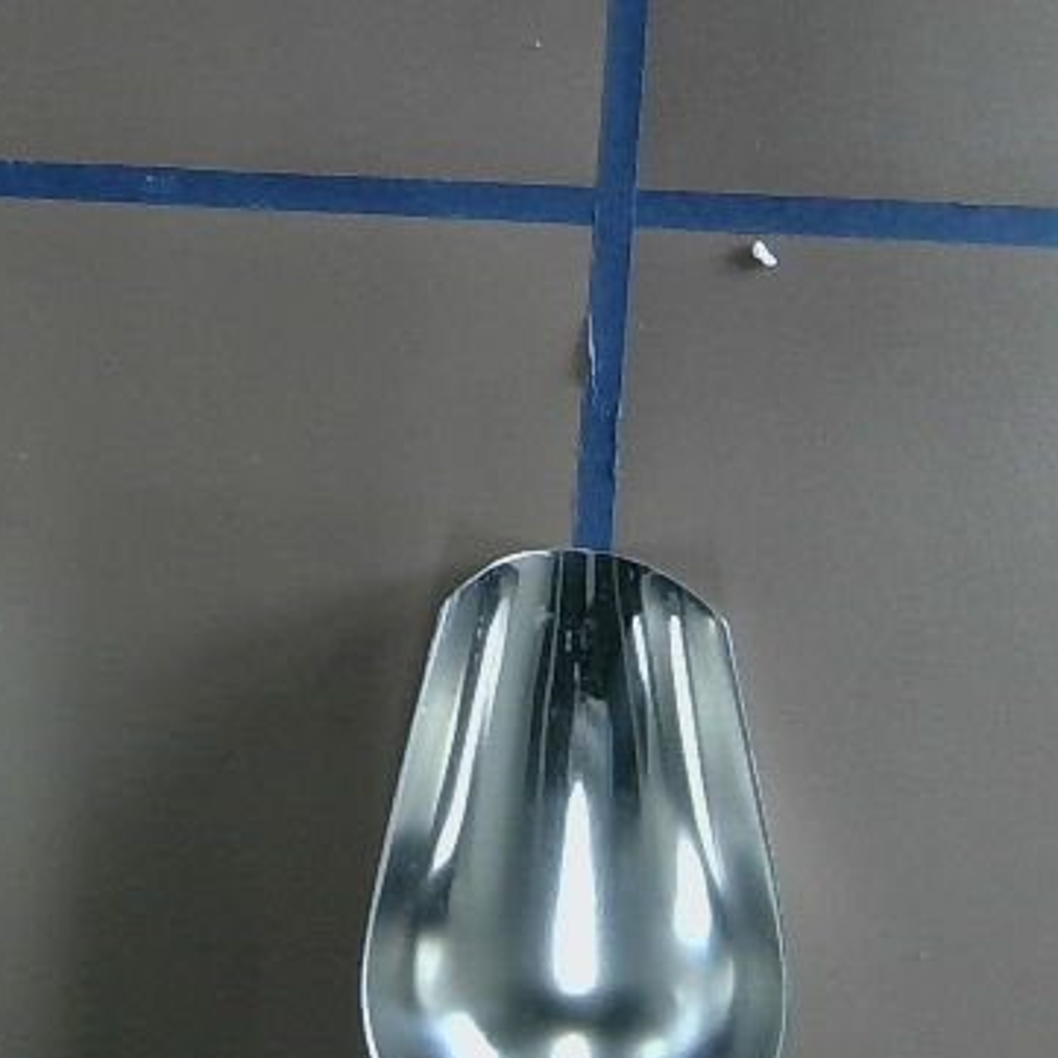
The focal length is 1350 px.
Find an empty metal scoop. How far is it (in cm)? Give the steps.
Pixel: (575, 866)
Edge pixels: (385, 838), (766, 838)
Size in the image = 766 - 385 = 381 px
Real size ~ 9.3 cm
Distance from the camera = focal length * real size / size in the image = 1350 * 9.3 / 381 = 33.0 cm
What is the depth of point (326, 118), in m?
0.358
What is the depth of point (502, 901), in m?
0.325
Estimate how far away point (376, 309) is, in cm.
35.7
